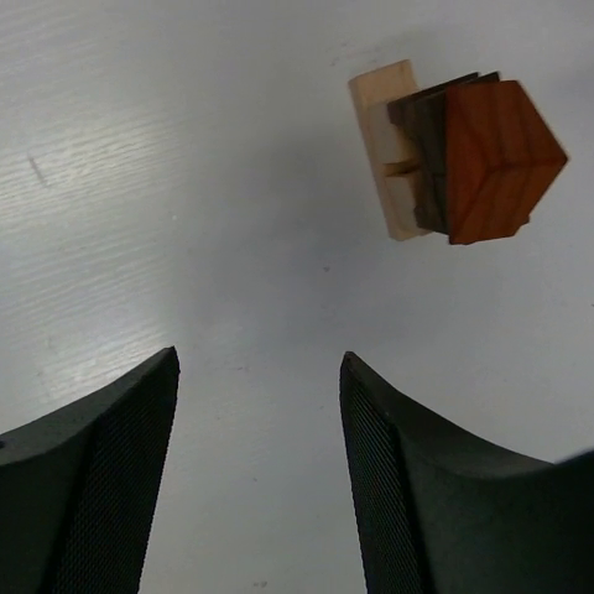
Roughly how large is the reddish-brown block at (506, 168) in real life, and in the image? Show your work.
True size ≈ 5.6 cm
Edges: (505, 81), (508, 235)
Size in pixels = √((508 − 505)² + (235 − 81)²) = 154 px
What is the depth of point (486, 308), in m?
0.301
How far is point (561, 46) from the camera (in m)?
0.264
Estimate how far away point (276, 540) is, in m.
0.326
